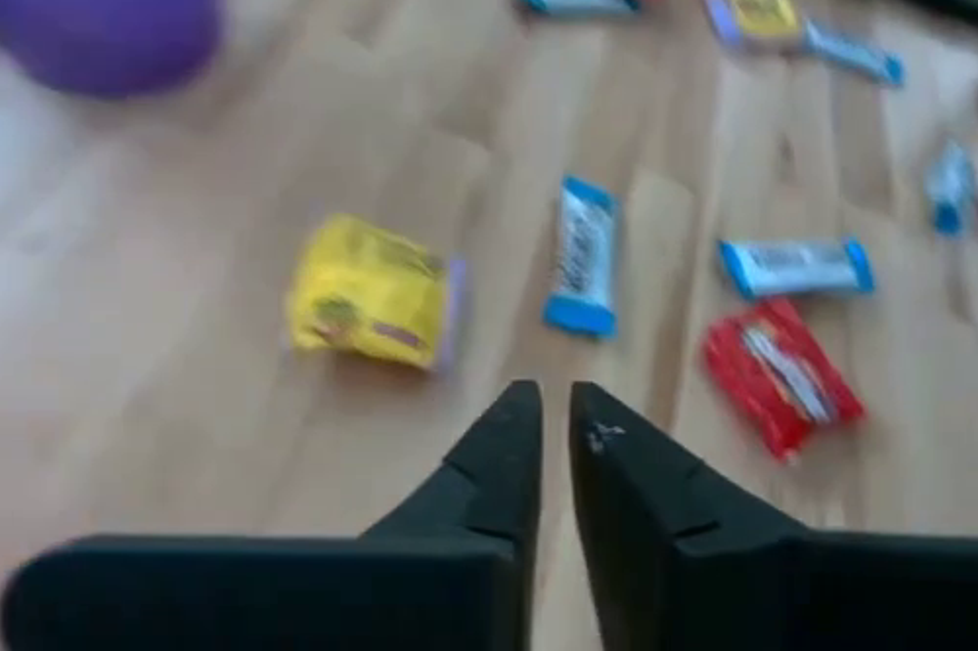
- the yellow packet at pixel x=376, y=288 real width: 7 centimeters.
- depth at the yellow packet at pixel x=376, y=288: 28 centimeters.
